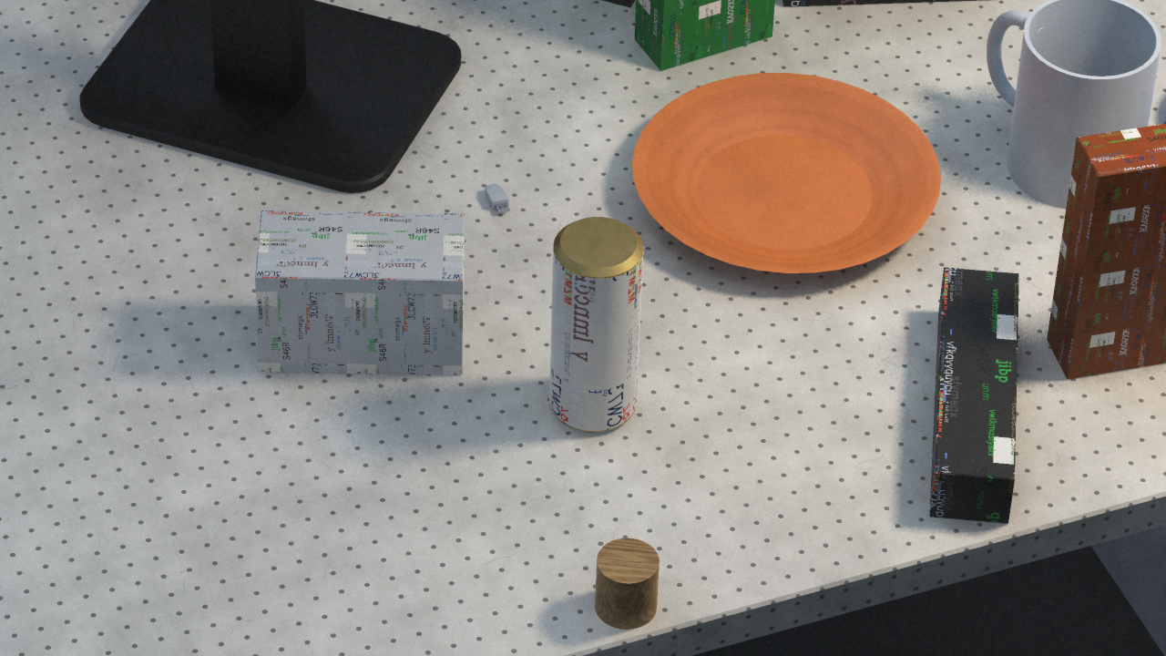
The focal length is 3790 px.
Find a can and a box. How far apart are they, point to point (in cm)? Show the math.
Can: at (595, 323), depth ≈ 222.7 cm
Box: at (975, 396), depth ≈ 226.8 cm
Difference in the image plane ≈ 23.2 cm
Depth difference = 226.8 - 222.7 = 4.1 cm
Total distance = √(difference in the image plane² + depth difference²) = √(23.2² + 4.1²) = 23.6 cm
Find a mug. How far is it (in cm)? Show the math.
Pixel: (1072, 84)
Edge pixels: (1009, 104), (1150, 104)
Size in pixels = 1150 - 1009 = 141 px
True size ≈ 9.2 cm
Depth = focal length · true size / size in pixels = 3790 · 9.2 / 141 = 247.3 cm
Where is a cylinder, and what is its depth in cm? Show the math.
Pixel: (627, 583)
Edge pixels: (624, 629), (629, 539)
Size in pixels = √((629 - 624)² + (629 - 539)²) = 90 px
True size ≈ 5.2 cm
Depth = focal length · true size / size in pixels = 3790 · 5.2 / 90 = 219.0 cm
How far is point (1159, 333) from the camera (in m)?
2.329
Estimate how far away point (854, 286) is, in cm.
239.5
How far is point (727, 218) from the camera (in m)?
2.434
